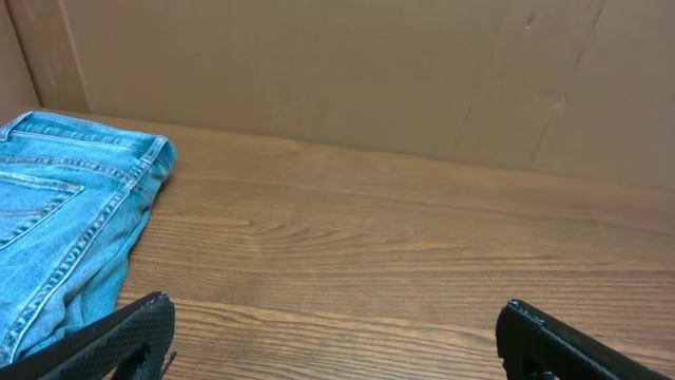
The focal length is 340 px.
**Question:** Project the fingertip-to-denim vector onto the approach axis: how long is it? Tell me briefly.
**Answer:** 0.253m or so.

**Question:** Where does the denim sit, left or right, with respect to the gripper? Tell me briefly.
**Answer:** From what I can see, left.

